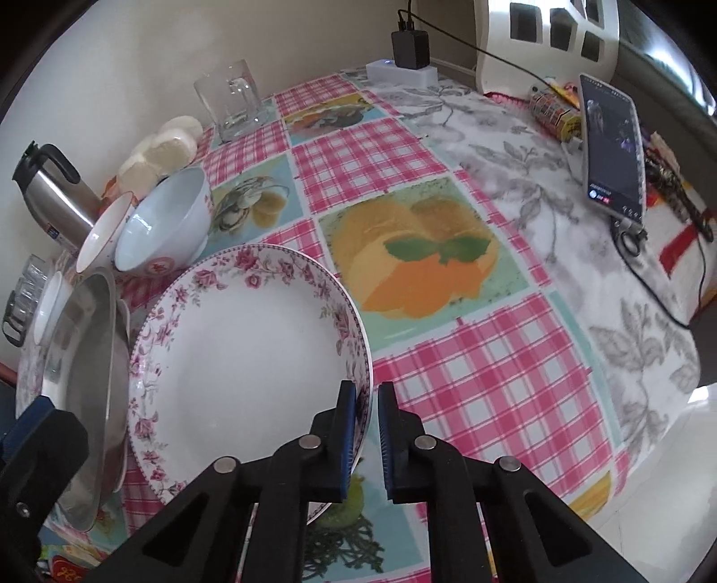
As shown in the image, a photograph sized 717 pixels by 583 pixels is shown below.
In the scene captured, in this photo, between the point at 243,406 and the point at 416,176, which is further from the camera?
the point at 416,176

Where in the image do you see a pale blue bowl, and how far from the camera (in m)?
(166, 224), 0.207 m

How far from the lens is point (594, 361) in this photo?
0.125 m

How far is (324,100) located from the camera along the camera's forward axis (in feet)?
1.022

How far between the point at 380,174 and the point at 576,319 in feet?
0.627

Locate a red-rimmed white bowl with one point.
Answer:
(105, 237)

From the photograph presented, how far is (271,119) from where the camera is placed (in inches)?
12.46

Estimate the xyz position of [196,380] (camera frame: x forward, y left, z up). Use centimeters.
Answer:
(16.1, 11.5, -4.4)

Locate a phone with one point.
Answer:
(614,148)

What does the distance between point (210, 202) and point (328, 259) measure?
4.49 inches

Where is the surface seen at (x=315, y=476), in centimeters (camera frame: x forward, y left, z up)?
(6.5, 1.3, -4.3)

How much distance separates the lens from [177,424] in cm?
14.9

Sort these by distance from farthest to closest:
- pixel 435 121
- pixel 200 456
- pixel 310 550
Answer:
pixel 435 121 > pixel 200 456 > pixel 310 550

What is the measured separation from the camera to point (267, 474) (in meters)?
0.061

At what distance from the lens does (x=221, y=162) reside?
0.917 ft

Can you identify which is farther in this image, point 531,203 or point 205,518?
point 531,203

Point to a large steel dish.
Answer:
(85, 372)

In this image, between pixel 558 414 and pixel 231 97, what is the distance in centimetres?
47.5

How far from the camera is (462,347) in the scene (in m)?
0.148

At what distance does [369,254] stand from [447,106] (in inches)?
10.16

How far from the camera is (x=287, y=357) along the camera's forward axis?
6.08 inches
